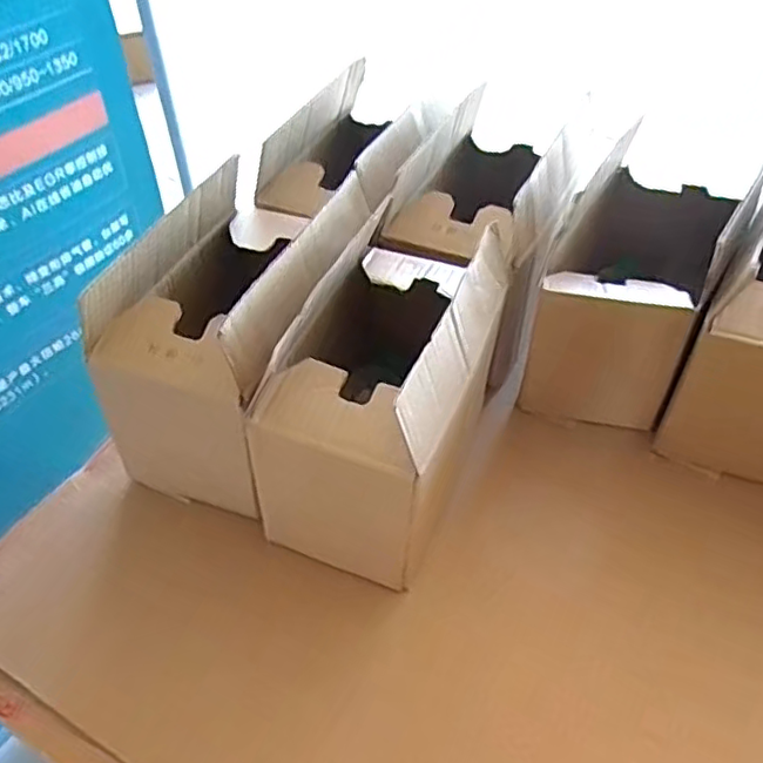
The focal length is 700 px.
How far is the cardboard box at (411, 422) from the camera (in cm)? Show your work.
Opposite edges: (491, 212), (347, 571)
Real size ~ 32.2 cm
Size in pixels = sqrt((491 - 347)**2 + (571 - 212)**2) = 387 px
Distance from the camera = focal length * real size / size in pixels = 700 * 32.2 / 387 = 58.2 cm
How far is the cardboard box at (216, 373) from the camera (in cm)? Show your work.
Opposite edges: (354, 177), (229, 511)
Real size ~ 31.1 cm
Size in pixels = sqrt((354 - 229)**2 + (511 - 177)**2) = 357 px
Distance from the camera = focal length * real size / size in pixels = 700 * 31.1 / 357 = 61.0 cm
